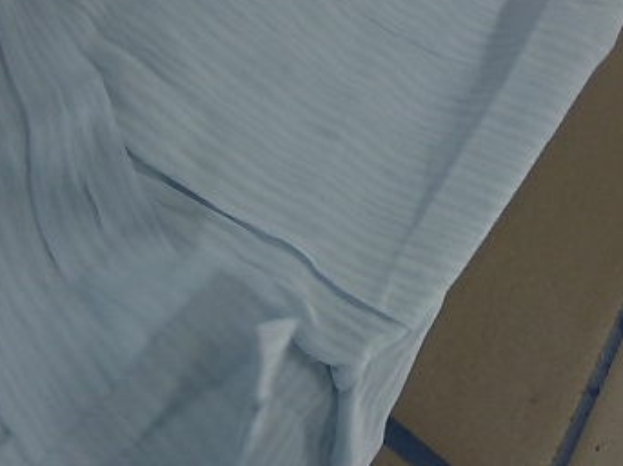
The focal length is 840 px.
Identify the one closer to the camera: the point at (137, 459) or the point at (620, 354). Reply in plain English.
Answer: Should be the point at (137, 459).
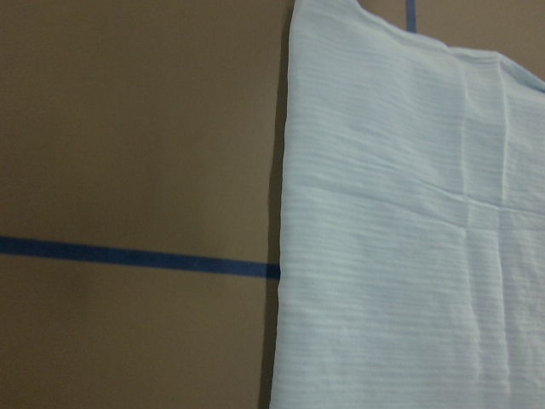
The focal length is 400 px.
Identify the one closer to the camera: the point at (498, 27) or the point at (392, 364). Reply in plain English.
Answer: Should be the point at (392, 364).
